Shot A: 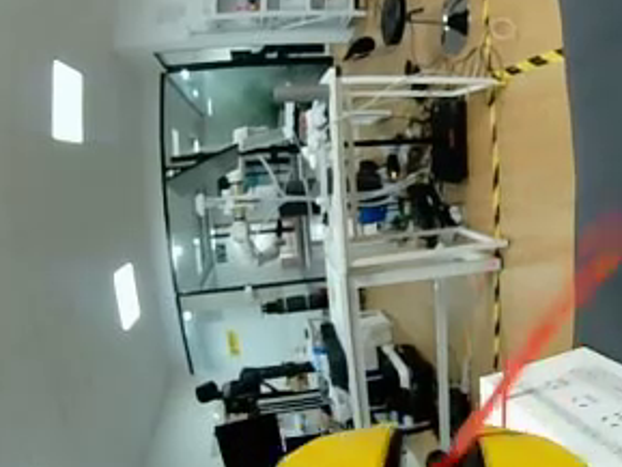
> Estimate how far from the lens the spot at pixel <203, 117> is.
It's about 19.2 feet away.
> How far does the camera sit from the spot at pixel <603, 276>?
It's roughly 1.0 feet from the lens.
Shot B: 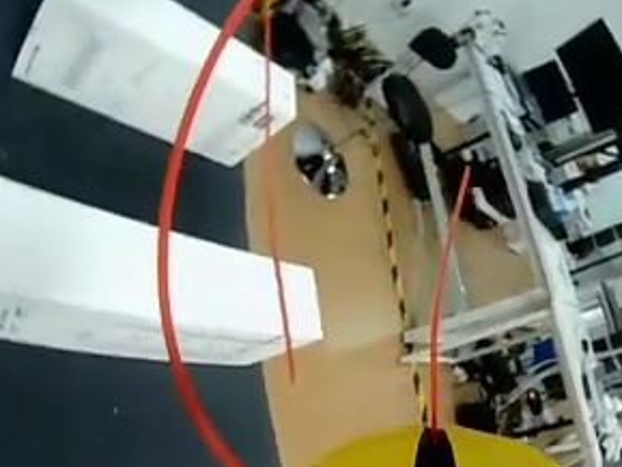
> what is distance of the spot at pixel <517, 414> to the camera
8.0 feet, roughly.
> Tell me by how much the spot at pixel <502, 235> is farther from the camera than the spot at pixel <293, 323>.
The spot at pixel <502, 235> is 10.9 feet farther back.
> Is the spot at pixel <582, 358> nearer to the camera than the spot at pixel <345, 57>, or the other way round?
The spot at pixel <582, 358> is nearer the lens.
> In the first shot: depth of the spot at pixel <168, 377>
Looks like 18.3 feet.
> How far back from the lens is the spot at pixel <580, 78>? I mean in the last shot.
I'd estimate 6.6 feet.
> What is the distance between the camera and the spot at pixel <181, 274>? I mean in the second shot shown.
Looks like 1.0 feet.
